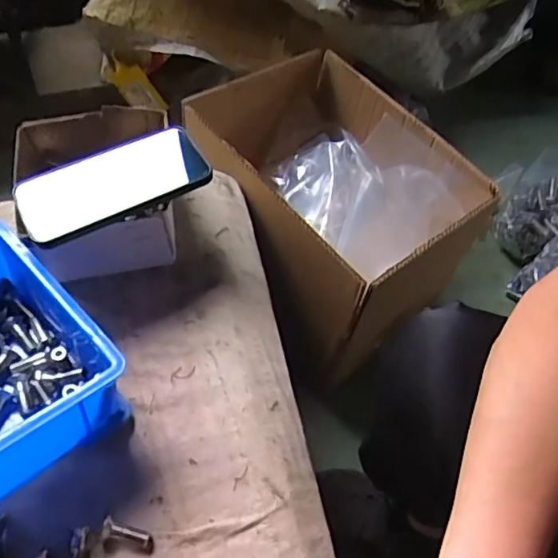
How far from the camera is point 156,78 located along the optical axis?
1038 millimetres

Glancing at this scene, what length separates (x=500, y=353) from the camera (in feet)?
1.13

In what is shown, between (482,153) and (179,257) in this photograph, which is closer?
(179,257)

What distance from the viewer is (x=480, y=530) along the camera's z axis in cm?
30.5

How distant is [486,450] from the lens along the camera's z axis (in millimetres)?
319

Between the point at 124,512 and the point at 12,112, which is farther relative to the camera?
the point at 12,112

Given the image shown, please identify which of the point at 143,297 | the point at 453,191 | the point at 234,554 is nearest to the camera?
the point at 234,554

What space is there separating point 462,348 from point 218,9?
0.76 m

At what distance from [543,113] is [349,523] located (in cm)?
94.6

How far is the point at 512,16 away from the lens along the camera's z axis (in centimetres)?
102.6

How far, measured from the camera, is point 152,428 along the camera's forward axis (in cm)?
47.6

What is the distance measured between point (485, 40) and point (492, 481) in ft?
3.20

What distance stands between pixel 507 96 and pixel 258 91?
0.62 m

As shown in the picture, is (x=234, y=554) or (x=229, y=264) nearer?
(x=234, y=554)

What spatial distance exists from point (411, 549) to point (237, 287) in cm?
36.9

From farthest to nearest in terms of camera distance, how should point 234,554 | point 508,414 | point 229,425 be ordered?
1. point 229,425
2. point 234,554
3. point 508,414

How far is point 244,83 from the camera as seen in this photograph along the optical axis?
74.8 centimetres

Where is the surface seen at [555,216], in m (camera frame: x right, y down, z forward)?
(0.444, -0.100, 0.857)

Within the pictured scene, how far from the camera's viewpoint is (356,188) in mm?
782

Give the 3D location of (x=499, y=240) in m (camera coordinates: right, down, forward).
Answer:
(0.382, -0.068, 0.935)

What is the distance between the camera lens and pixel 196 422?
18.92 inches

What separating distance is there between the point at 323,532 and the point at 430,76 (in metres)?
0.86

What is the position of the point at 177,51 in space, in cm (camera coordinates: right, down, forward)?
(-17.0, -38.3, 92.4)
